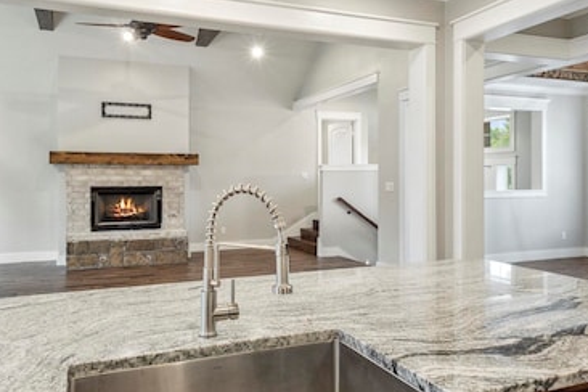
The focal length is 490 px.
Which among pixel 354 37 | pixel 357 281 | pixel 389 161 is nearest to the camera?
pixel 357 281

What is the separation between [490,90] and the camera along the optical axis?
7170 mm

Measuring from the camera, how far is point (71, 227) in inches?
267

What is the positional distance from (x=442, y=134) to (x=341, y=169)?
3.50m

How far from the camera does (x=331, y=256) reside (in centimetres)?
769

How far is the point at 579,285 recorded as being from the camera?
72.3 inches

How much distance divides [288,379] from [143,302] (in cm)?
54

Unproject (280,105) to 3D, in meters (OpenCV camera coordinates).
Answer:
(-0.25, -1.58, 8.63)

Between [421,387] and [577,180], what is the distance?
794 cm

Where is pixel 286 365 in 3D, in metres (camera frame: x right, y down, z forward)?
(-0.02, 0.44, 1.28)

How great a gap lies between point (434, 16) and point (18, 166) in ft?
20.3

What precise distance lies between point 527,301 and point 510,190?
6.69 m

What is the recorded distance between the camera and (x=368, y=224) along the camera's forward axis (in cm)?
758

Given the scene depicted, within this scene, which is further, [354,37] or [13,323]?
[354,37]

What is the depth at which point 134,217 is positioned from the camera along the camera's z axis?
7273 mm

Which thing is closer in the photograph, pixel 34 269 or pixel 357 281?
pixel 357 281

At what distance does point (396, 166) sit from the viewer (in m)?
5.58

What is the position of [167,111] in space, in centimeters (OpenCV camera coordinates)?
(-194, -129, 750)

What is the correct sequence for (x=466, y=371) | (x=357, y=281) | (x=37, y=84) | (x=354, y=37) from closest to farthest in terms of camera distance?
(x=466, y=371) → (x=357, y=281) → (x=354, y=37) → (x=37, y=84)

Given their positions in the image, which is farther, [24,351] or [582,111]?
[582,111]

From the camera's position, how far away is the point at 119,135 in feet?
23.7

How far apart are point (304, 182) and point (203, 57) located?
2.90 meters

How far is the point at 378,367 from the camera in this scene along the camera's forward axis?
46.4 inches
